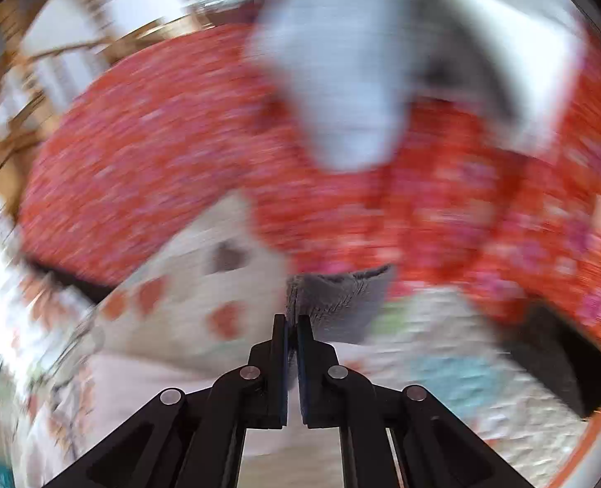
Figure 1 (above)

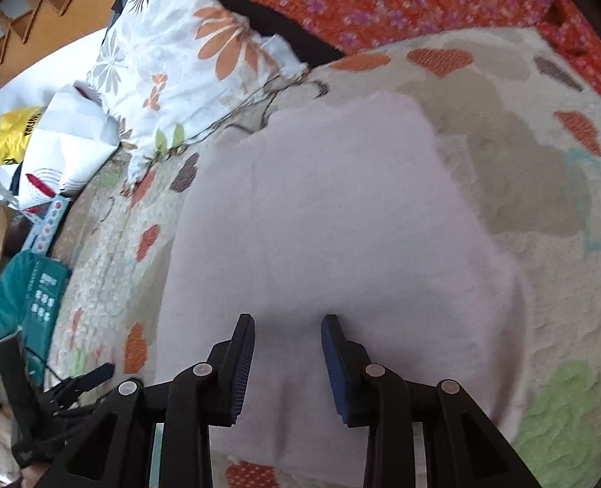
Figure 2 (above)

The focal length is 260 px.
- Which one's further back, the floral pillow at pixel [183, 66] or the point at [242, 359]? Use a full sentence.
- Comparing how far the floral pillow at pixel [183, 66] and the point at [242, 359] are from the camera, the farther is the floral pillow at pixel [183, 66].
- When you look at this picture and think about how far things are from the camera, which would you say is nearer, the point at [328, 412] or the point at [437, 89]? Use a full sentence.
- Of the point at [328, 412] and the point at [437, 89], the shallower in depth is the point at [328, 412].
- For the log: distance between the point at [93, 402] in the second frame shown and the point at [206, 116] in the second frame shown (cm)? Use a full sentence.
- As the crow flies, the point at [93, 402] in the second frame shown to the point at [206, 116] in the second frame shown is 47.7 centimeters.
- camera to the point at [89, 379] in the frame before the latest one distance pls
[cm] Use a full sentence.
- Looking through the camera, the point at [89, 379] in the frame before the latest one is about 30.1 centimeters away.
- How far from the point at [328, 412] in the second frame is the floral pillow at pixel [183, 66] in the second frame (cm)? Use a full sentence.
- The point at [328, 412] in the second frame lies at a distance from the floral pillow at pixel [183, 66] in the second frame of about 47.0 centimeters.
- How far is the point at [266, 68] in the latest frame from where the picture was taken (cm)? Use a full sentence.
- Measured from the camera, the point at [266, 68] in the latest frame is 33.5 centimeters away.
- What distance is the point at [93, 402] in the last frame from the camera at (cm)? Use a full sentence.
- The range from the camera to the point at [93, 402] in the last frame is 20.8 centimeters.
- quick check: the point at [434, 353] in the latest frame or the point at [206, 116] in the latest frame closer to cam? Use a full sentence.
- Comparing the point at [434, 353] in the latest frame and the point at [206, 116] in the latest frame, the smaller distance from the camera belongs to the point at [434, 353] in the latest frame.
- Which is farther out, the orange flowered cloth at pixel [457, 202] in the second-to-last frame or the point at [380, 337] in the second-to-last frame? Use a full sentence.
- Between the point at [380, 337] in the second-to-last frame and the orange flowered cloth at pixel [457, 202] in the second-to-last frame, the one that lies farther from the camera is the point at [380, 337] in the second-to-last frame.
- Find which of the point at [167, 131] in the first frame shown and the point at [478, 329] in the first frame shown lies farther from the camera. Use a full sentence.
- From the camera's viewpoint, the farther of the point at [167, 131] in the first frame shown and the point at [478, 329] in the first frame shown is the point at [167, 131] in the first frame shown.
